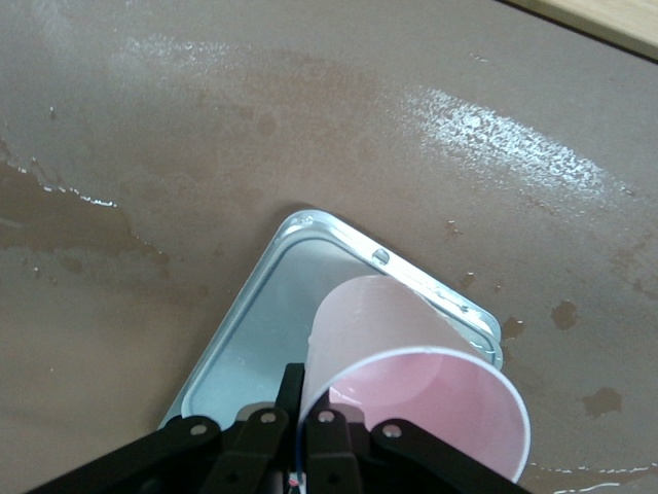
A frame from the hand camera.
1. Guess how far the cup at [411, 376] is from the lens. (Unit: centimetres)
~20.0 centimetres
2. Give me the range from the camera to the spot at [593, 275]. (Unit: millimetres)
~245 millimetres
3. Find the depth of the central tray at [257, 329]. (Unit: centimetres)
~21.3 centimetres
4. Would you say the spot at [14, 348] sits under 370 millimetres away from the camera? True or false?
True
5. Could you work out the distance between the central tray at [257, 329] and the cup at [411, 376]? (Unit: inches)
~3.3 inches
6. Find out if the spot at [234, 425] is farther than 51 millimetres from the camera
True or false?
True
